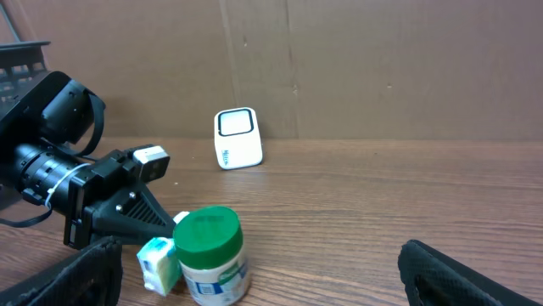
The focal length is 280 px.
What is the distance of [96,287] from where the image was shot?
0.267 feet

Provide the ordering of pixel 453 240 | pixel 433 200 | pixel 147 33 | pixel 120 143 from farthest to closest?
pixel 120 143
pixel 147 33
pixel 433 200
pixel 453 240

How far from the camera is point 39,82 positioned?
27.7 centimetres

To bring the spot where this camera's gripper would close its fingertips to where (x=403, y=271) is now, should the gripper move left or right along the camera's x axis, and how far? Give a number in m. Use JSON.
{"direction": "right", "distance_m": 0.046}

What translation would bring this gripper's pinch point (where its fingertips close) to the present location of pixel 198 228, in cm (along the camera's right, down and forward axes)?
(-7.0, 4.1, 17.6)

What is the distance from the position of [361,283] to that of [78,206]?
0.291m

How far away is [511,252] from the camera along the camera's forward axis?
0.974 ft

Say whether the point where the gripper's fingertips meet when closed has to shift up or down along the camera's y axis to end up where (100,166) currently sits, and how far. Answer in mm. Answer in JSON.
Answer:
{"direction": "up", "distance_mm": 21}

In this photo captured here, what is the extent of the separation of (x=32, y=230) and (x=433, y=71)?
0.748 meters

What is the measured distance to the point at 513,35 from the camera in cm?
44.9

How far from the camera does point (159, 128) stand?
0.786 metres

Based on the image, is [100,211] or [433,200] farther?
[433,200]

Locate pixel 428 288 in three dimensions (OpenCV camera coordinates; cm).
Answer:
(4.7, 4.0, 8.0)

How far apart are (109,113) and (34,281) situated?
0.888 metres

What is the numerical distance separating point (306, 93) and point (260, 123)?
0.452 feet

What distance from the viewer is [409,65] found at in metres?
0.517

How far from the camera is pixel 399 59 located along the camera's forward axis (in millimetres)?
518

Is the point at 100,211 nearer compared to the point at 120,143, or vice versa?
the point at 100,211

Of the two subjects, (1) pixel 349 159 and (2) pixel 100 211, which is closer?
(2) pixel 100 211

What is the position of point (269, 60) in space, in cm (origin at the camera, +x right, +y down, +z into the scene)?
(0.1, -19.8, 59.9)

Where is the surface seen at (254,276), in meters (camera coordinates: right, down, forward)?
(-0.016, 0.142, 0.311)

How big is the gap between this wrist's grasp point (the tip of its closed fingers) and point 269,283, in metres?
0.233

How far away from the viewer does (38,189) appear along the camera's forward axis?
26.6 centimetres

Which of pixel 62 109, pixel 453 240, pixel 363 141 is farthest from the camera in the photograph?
pixel 363 141

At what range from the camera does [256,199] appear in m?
0.449

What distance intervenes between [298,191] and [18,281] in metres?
0.397

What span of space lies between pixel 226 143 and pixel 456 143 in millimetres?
450
